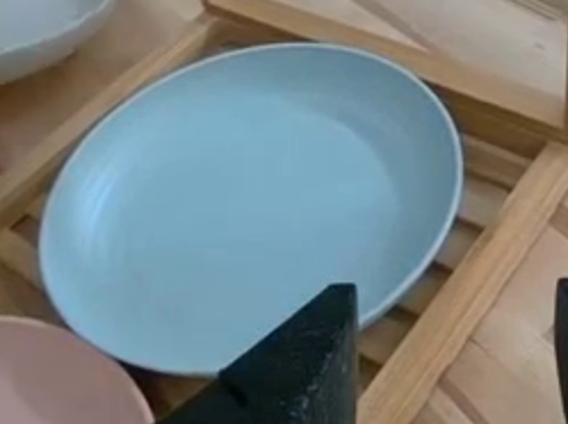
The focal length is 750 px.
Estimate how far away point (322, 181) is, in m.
0.36
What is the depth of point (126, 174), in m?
0.37
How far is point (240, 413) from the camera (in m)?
0.07
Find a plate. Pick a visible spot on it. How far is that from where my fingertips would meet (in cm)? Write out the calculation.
Where the fingertips would meet: pixel (461, 312), depth ≈ 10.9 cm
Plate: pixel (261, 185), depth ≈ 36.8 cm
Ahead = object depth − fingertip depth = 36.8 − 10.9 = 25.9 cm
Right of the fingertips ≈ -7.4 cm
Down from the fingertips ≈ -1.9 cm
Distance = √(ahead² + right² + down²) = √(25.9² + (-7.4)² + (-1.9)²) = 27.0 cm
